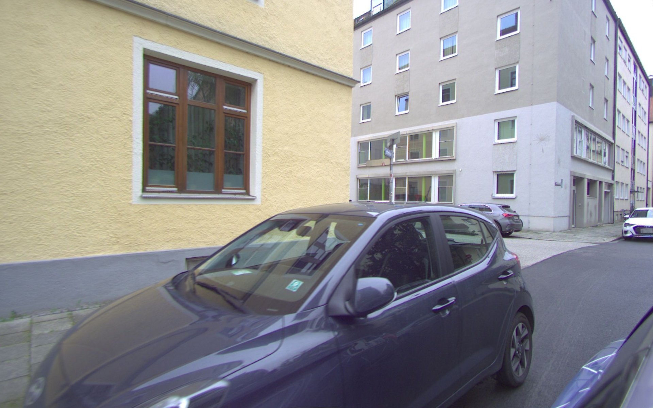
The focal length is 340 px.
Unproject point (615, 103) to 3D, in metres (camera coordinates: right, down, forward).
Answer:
(21.56, -6.79, 24.78)

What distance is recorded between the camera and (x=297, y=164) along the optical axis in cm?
644

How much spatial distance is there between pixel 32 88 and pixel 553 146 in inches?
758

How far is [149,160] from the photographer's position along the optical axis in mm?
5023

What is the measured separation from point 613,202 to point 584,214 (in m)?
8.50

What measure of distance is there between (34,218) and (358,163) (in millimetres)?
23266

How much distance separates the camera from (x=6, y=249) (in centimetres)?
379

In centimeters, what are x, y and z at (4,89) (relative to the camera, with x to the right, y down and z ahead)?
(-353, -119, 376)

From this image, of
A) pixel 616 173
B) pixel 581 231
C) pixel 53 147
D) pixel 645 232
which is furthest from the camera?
pixel 616 173

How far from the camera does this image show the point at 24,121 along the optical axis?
3881mm

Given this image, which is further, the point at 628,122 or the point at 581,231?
the point at 628,122

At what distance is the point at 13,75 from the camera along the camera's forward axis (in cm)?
380

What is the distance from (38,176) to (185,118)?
215cm

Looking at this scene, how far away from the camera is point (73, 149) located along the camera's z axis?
4193mm

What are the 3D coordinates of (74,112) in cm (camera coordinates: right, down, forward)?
(-307, -105, 418)

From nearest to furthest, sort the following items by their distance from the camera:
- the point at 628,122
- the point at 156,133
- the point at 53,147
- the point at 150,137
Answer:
the point at 53,147
the point at 150,137
the point at 156,133
the point at 628,122

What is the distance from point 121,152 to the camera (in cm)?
453

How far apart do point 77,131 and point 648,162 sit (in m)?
52.2

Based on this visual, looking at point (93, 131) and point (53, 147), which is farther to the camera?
point (93, 131)

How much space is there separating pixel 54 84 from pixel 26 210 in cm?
147

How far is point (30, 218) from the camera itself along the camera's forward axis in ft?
12.9

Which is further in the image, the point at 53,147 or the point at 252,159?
the point at 252,159

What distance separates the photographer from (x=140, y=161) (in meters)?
4.67
